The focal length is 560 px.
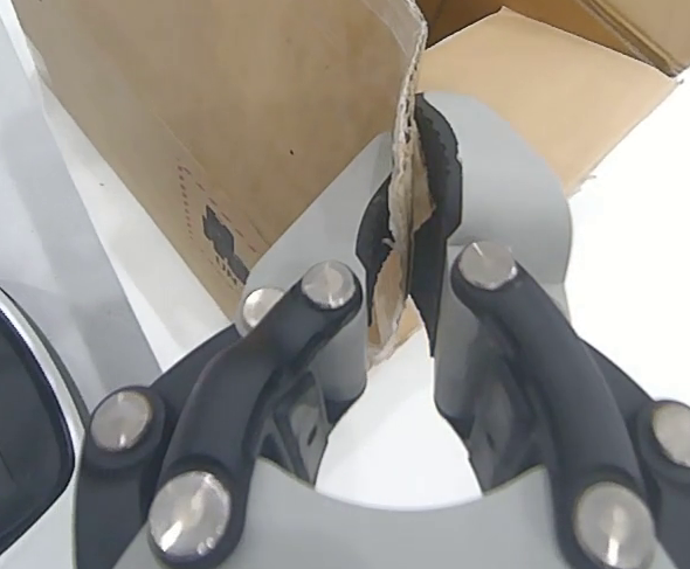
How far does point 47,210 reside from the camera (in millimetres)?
972

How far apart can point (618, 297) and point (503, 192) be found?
1.300ft

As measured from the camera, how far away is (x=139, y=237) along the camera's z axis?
38.0 centimetres

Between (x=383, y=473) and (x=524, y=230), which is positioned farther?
(x=383, y=473)

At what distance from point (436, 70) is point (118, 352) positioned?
808mm

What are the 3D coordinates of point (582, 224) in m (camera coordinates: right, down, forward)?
(0.193, -0.045, 0.457)

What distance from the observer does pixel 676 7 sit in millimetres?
256

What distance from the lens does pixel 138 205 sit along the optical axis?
14.99 inches

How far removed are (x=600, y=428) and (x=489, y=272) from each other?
0.026 m

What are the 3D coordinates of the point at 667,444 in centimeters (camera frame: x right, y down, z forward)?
(3.8, 2.0, 6.9)

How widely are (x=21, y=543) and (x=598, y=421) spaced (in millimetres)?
653

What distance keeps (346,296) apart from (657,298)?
44.6 cm

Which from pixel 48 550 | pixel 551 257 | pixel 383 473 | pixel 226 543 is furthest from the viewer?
pixel 48 550

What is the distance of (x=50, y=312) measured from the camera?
944 millimetres

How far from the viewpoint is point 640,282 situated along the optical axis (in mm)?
454

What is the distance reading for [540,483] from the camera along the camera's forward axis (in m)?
0.067

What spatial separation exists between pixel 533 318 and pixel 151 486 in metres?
0.052

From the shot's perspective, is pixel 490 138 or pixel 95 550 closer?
pixel 95 550

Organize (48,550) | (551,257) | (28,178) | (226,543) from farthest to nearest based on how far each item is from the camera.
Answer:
(28,178)
(48,550)
(551,257)
(226,543)

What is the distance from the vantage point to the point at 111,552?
2.78 inches

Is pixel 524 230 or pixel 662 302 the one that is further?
pixel 662 302

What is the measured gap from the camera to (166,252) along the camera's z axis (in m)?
0.381

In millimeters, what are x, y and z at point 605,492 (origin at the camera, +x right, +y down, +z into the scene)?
(27, 22, 62)
